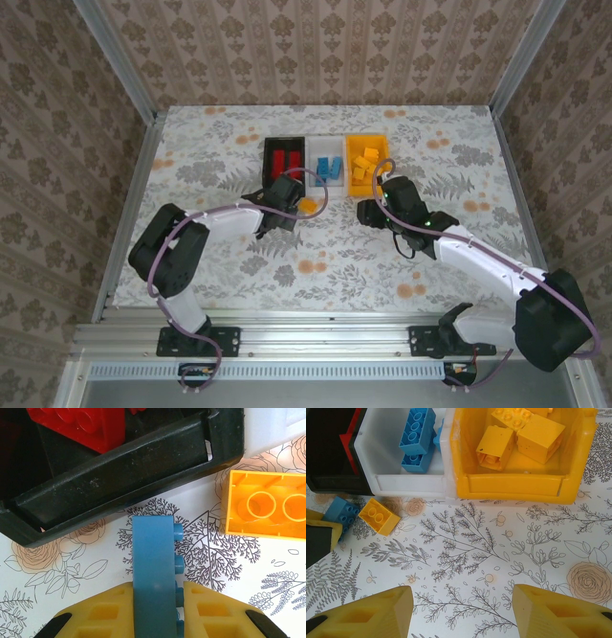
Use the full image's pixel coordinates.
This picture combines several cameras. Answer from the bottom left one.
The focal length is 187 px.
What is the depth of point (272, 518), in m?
0.09
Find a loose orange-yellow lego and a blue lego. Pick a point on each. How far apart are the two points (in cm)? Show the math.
Loose orange-yellow lego: at (267, 506), depth ≈ 9.1 cm
Blue lego: at (153, 566), depth ≈ 8.3 cm
Difference in the image plane ≈ 6.3 cm
Depth difference = 9.1 - 8.3 = 0.8 cm
Distance = √(difference in the image plane² + depth difference²) = √(6.3² + 0.8²) = 6.4 cm
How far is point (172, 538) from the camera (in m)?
0.09
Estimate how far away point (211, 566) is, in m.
0.11
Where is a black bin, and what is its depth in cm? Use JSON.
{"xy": [119, 470], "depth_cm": 8.2}
